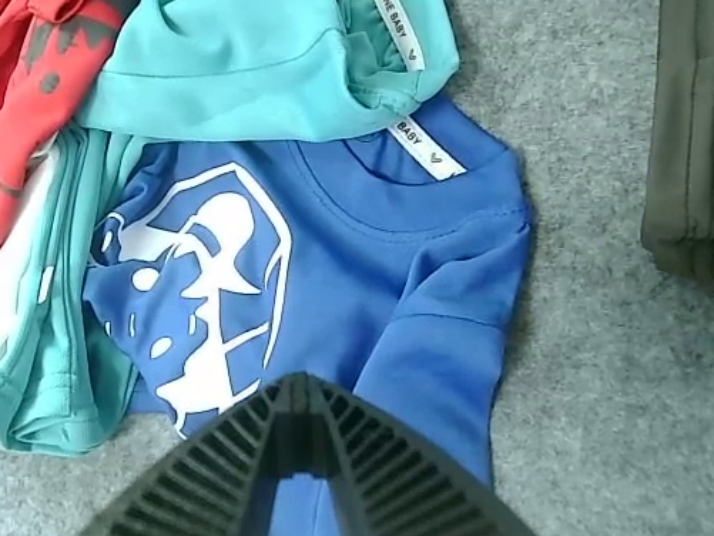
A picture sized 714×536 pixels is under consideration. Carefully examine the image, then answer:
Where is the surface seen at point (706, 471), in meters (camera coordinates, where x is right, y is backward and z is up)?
(0.115, -0.213, -0.067)

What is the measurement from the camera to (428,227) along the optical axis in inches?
10.18

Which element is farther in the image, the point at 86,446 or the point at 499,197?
the point at 86,446

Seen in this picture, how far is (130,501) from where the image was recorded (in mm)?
94

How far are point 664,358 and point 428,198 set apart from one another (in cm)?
10.4

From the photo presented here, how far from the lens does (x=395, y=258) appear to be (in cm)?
26.1

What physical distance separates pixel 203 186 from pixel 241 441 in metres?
0.215

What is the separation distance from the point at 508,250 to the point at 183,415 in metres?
0.144

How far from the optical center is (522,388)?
238 mm

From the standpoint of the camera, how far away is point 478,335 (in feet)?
0.732

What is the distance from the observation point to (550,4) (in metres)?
0.262

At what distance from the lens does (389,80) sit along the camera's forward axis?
0.248 metres

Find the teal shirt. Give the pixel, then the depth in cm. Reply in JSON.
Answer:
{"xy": [250, 67], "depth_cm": 27.1}

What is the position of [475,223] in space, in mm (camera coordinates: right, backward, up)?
(45, -247, 17)

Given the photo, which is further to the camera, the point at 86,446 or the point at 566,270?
the point at 86,446

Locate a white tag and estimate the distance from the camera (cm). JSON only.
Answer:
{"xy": [428, 150], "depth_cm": 26.5}

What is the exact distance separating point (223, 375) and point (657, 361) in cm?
16.2

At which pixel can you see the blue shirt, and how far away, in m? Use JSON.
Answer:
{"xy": [442, 274], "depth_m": 0.236}

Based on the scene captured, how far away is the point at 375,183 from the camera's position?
0.893ft

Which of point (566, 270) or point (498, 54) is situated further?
point (498, 54)
